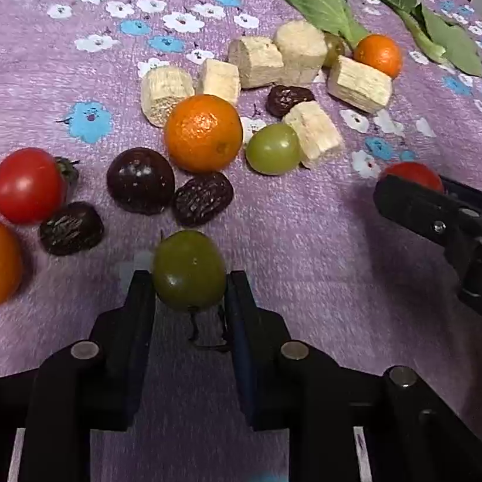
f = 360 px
<question>If this image had been mistakenly mirrored left-to-right, on which side of the green grape located at (x=272, y=150) would the red tomato located at (x=29, y=187) appear, left or right?</question>
<answer>right</answer>
<question>Is pulling the red tomato located at (x=29, y=187) to the right in the photo a way to move it away from the small orange located at (x=377, y=50)?</question>
<answer>no</answer>
<question>If you walked around to the far side and faced the camera, would the green grape located at (x=272, y=150) be on your right or left relative to the small orange located at (x=377, y=50)?</question>
<answer>right</answer>
<question>Sorting items by how far they are from the camera, farthest first, does the red tomato located at (x=29, y=187) come after the small orange located at (x=377, y=50)?</question>
<answer>yes</answer>
<question>Would the small orange located at (x=377, y=50) need a longer hook than the red tomato located at (x=29, y=187) to pull it in to the camera?</question>
<answer>yes</answer>
